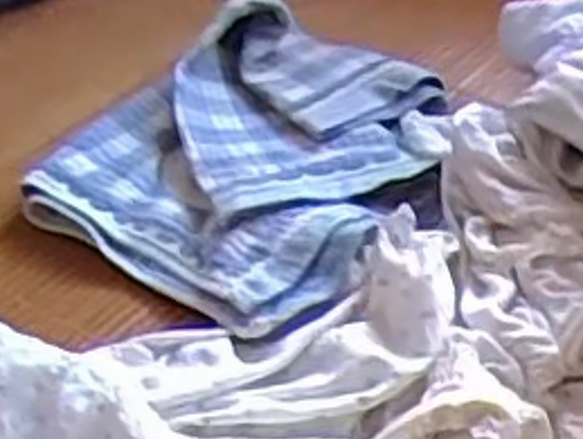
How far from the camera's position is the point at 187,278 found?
81.3 centimetres

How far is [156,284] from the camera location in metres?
0.82

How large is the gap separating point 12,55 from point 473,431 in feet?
2.10

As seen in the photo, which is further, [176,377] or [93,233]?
[93,233]

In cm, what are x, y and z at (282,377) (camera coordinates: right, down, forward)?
(-0.5, 8.5, 70.7)

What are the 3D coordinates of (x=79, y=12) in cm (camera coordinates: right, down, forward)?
(-18.0, -17.6, 116.3)

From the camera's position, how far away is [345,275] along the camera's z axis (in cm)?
75.7

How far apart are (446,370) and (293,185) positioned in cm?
21.4

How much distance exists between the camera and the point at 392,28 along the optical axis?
114.5 cm

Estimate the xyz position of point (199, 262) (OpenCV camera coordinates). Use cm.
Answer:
(-5.7, 2.7, 81.8)

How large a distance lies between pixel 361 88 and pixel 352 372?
0.30m

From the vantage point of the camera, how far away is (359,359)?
2.293 ft

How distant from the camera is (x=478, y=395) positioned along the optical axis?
636 mm

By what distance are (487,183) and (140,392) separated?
24.5 centimetres

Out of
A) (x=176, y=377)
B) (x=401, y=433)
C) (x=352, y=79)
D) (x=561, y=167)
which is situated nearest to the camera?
(x=401, y=433)

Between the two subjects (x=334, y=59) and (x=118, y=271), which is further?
(x=334, y=59)

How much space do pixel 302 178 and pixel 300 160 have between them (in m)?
0.03

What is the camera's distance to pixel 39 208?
2.844 ft

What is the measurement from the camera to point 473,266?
76.1 centimetres

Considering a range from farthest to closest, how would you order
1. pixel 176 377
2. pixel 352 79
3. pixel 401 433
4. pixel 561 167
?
pixel 352 79
pixel 561 167
pixel 176 377
pixel 401 433

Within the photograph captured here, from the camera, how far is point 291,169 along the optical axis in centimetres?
86.0

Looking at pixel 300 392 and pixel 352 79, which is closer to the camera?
pixel 300 392

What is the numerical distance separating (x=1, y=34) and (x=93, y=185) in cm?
29.6
